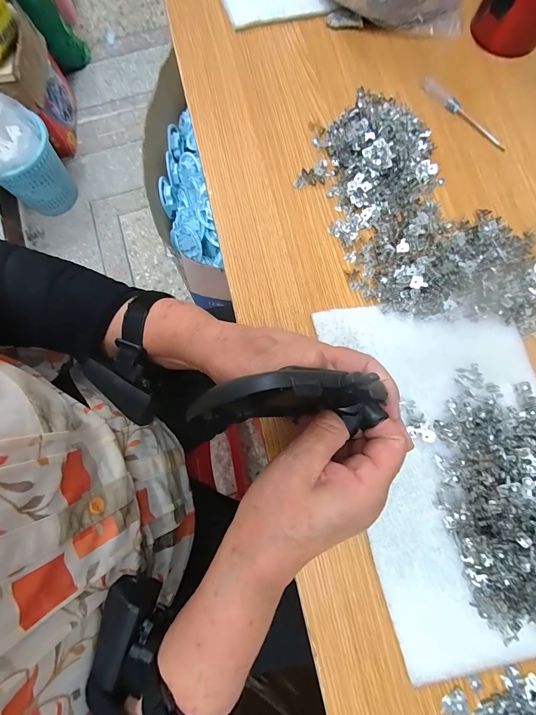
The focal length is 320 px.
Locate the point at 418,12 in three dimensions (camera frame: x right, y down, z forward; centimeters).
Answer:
(17.6, -40.3, 37.3)

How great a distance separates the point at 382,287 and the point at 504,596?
0.27m

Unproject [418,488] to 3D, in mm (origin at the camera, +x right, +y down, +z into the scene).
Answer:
(129, 112, 273)

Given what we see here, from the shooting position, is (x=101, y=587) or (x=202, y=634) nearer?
(x=202, y=634)

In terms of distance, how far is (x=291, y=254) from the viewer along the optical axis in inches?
12.70

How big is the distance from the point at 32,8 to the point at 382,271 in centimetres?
206.7

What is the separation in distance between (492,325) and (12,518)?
403 mm

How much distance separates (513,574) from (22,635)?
334 mm

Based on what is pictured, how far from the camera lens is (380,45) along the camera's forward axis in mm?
392

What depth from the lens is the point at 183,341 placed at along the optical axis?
0.25 m

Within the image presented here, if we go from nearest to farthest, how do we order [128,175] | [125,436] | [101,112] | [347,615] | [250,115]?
[347,615]
[125,436]
[250,115]
[128,175]
[101,112]

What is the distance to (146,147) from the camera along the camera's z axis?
809mm

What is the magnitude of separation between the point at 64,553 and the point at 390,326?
316mm

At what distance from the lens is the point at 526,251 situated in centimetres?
32.1

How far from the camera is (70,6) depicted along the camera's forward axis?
67.35 inches

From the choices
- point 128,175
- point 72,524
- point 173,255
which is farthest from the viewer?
point 128,175

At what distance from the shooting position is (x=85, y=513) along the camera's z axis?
24.8cm

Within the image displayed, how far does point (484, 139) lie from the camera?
1.180 feet

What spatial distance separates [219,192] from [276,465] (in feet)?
0.95

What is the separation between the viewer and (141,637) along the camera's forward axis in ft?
0.68

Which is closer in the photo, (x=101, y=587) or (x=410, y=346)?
(x=101, y=587)

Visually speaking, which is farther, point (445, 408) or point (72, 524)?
point (445, 408)

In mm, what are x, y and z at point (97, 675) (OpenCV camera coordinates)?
(-112, 209, 209)
